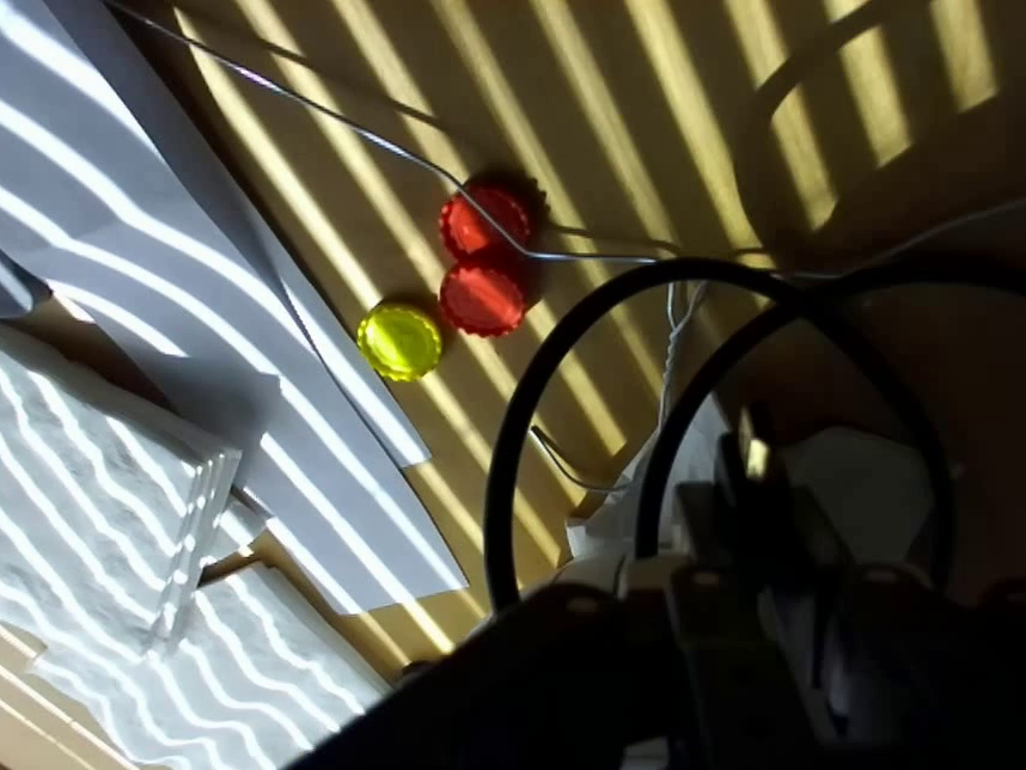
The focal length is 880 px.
Q1. Could a parallel gripper set to 2 inches close around the yellow cap @ [399, 341]?
A1. Yes

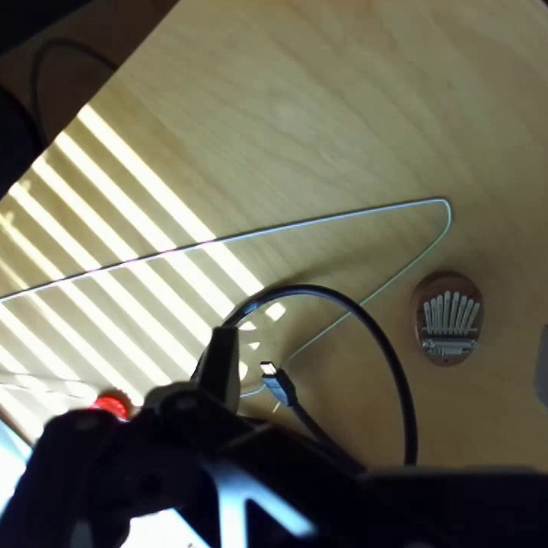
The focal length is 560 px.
Q2. Could a parallel gripper set to 1.2 inches close around the small thumb piano @ [447, 320]?
A2. No

